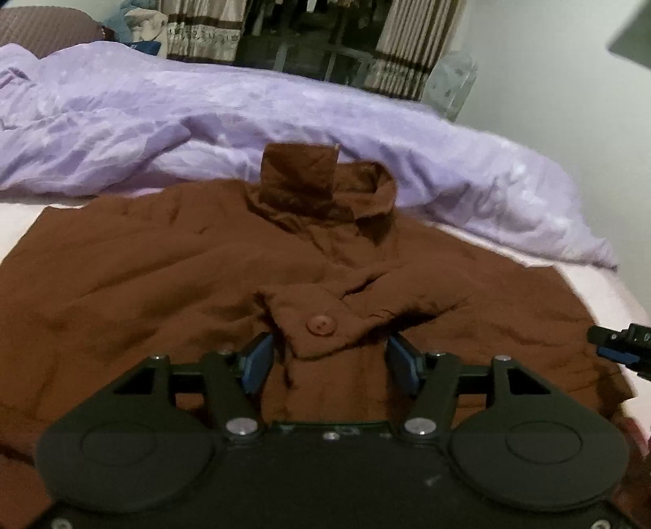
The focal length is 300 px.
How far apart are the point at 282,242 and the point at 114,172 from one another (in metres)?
0.226

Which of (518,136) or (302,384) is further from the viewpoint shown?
(518,136)

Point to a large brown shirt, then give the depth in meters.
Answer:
[163,265], 0.179 meters

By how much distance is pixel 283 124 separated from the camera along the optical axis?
0.361 metres

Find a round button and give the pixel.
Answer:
(322,324)

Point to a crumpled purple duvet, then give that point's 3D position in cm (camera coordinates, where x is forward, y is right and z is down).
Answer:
[204, 122], at (32.2, -16.1, -17.5)

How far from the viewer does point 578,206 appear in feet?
2.228

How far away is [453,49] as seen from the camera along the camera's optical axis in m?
1.919

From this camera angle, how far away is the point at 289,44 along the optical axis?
273.1cm

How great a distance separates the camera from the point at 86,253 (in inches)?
6.50

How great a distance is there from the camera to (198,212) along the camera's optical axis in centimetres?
24.3

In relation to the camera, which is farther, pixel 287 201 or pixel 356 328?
pixel 287 201

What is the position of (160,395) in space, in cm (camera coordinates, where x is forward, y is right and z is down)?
(6.6, -4.6, 3.5)

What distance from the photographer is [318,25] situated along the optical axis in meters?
2.467

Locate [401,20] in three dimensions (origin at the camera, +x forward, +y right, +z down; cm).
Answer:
(171.5, 51.9, -186.3)

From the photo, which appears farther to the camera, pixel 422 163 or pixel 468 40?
pixel 468 40

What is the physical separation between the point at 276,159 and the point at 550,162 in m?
0.871

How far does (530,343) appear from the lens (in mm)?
187

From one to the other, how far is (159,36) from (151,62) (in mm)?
783

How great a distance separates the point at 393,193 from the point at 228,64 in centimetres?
212.2
